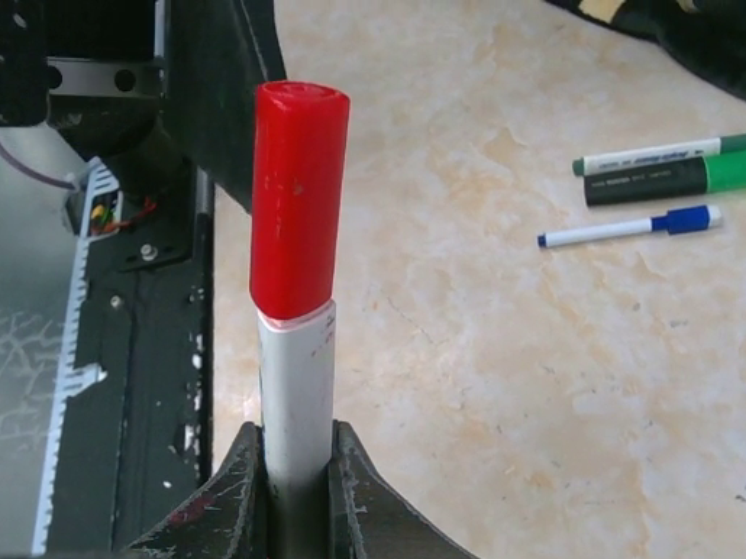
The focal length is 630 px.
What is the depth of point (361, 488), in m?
0.100
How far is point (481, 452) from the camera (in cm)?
38.2
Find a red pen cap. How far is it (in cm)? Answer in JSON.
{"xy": [302, 112], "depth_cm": 7.4}
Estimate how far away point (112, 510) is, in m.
0.433
